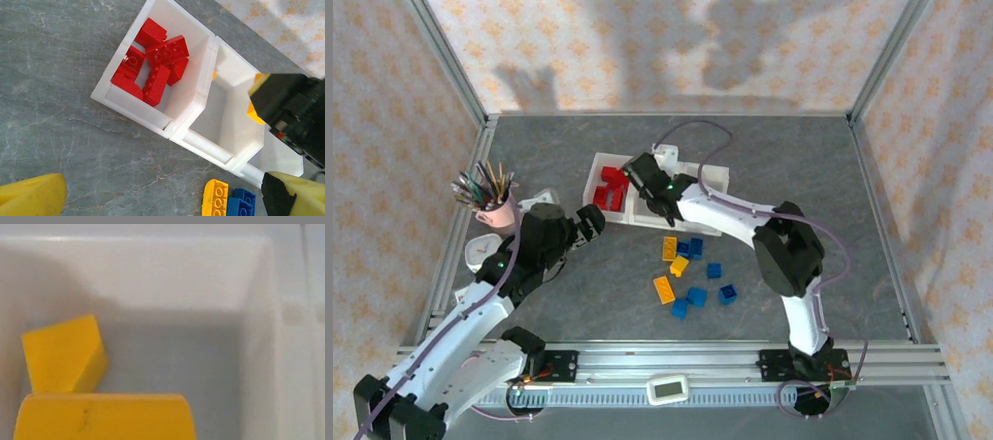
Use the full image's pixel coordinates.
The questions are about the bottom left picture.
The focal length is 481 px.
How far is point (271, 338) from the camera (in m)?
0.145
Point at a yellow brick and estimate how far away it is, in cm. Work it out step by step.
Pixel: (65, 356)
Opposite edges: (26, 364), (104, 351)
Span in the image = sqrt((104 - 26)^2 + (364 - 351)^2) = 79 px
True span ≈ 3.3 cm
Depth = focal length * true span / span in the image = 481 * 3.3 / 79 = 20.1 cm
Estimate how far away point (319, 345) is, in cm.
13.8
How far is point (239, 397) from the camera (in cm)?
21.0
